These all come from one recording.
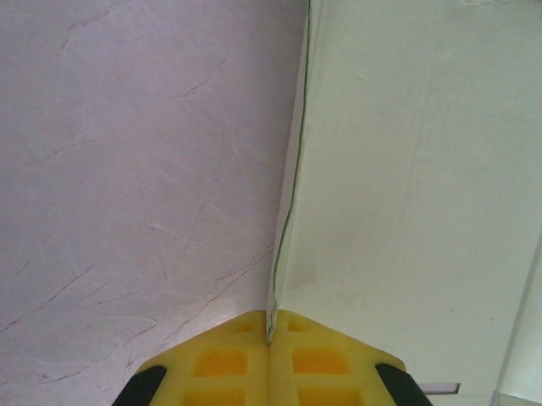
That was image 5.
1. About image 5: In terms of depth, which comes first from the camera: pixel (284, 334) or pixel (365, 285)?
pixel (284, 334)
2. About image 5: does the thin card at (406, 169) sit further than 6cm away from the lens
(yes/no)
yes
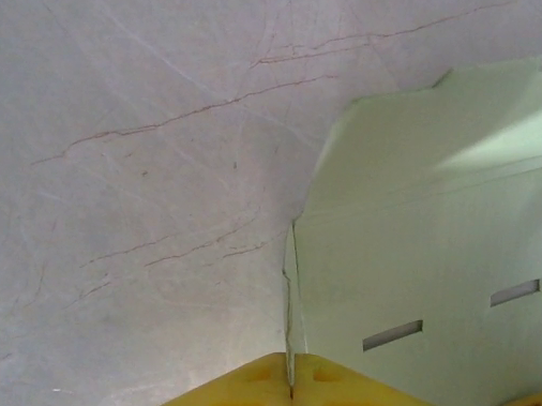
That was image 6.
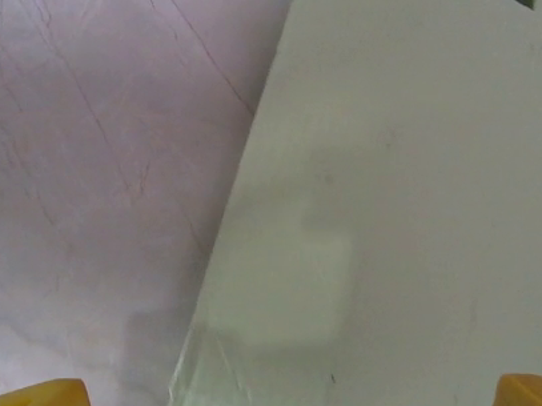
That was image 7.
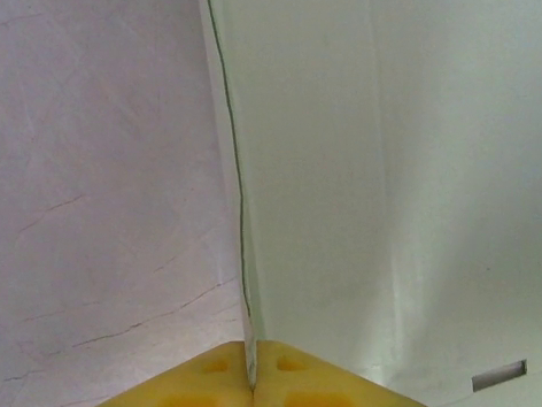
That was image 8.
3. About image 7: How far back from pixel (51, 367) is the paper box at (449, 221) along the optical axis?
about 2.7cm
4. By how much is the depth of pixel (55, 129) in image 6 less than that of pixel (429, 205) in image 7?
7.1cm
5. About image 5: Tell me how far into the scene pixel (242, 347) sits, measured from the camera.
about 7.0cm
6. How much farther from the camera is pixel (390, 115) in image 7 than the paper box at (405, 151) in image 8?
4.4cm
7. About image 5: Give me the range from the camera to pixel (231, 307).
about 10.8cm
